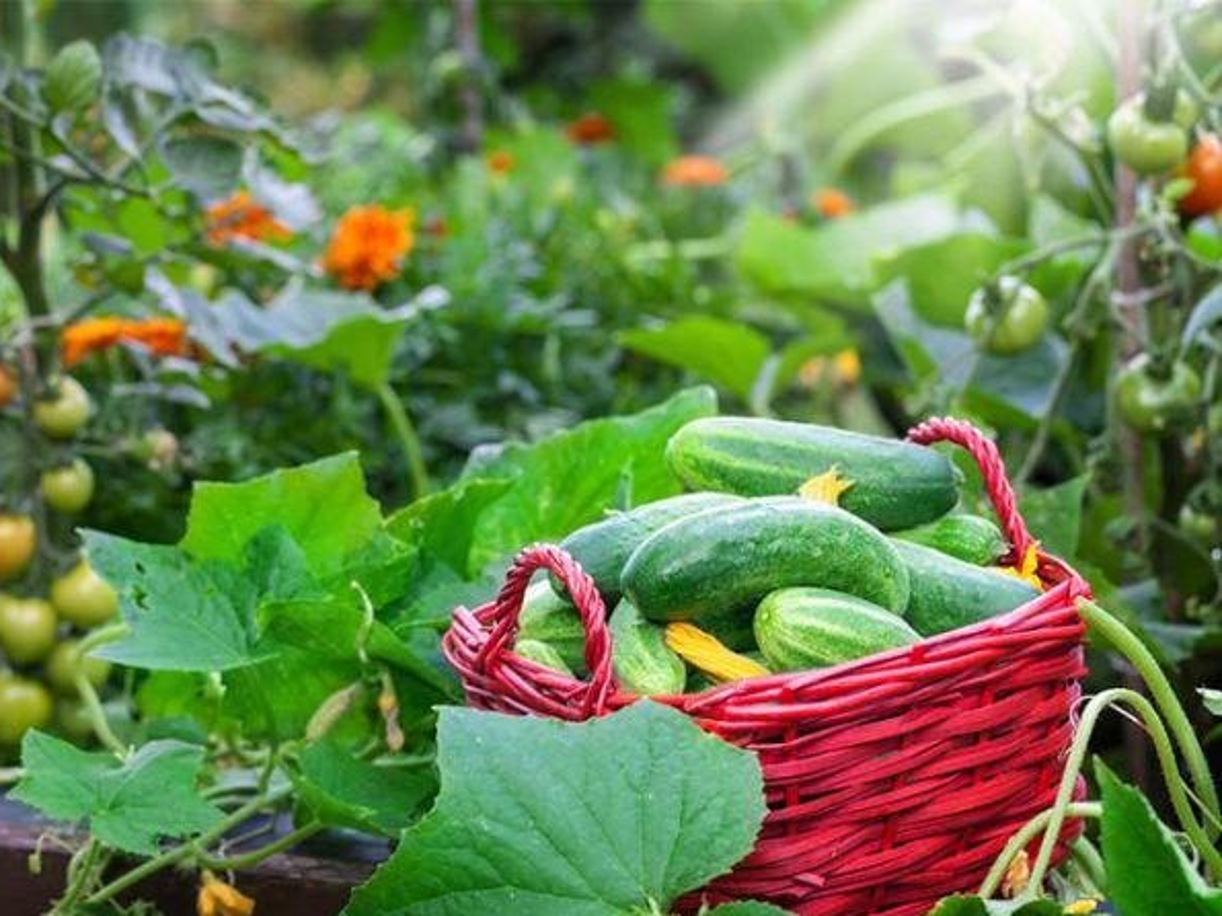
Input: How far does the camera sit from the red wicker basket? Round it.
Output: Close to 1.1 m.
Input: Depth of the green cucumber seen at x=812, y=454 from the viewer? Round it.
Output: The green cucumber seen at x=812, y=454 sits about 1.2 m away.
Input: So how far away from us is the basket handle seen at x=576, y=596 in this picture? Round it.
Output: Roughly 1.1 m from the viewpoint.
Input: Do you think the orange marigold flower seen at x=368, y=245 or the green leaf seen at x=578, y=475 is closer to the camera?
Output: The green leaf is closer.
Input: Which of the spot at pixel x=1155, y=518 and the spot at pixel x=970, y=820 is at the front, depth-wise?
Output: It looks like the spot at pixel x=970, y=820 is nearer.
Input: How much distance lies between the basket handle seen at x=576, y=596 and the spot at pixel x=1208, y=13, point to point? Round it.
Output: Just about 0.6 m.
